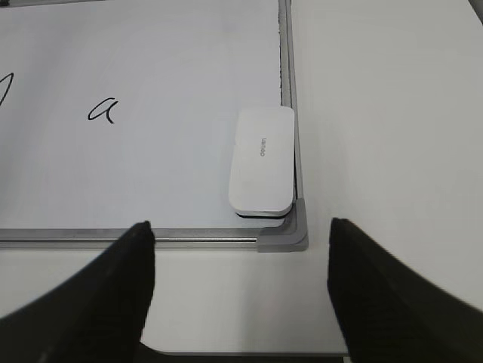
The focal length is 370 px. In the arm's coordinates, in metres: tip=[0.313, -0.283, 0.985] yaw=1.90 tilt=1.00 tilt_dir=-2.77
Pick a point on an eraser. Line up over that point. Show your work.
Eraser: pixel (262, 160)
Where the gripper would land: (254, 343)
Gap right in the picture ~ 0.014 m
Gap up in the picture ~ 0.168 m
Picture right, in the arm's axes = (cos(yaw), sin(yaw)) = (cos(1.90), sin(1.90)) = (-0.323, 0.946)
Picture up, in the arm's axes = (-sin(yaw), cos(yaw)) = (-0.946, -0.323)
Move = gap right * picture right + gap up * picture up = 0.014 * (-0.323, 0.946) + 0.168 * (-0.946, -0.323) = (-0.163, -0.041) m
Goal = tip + move = (0.313, -0.283) + (-0.163, -0.041) = (0.150, -0.324) m
Length of the move = sqrt((-0.163)**2 + (-0.041)**2) = 0.168 m
Lined up already (within 0.02 m)? 0.168 >= 0.02, so no
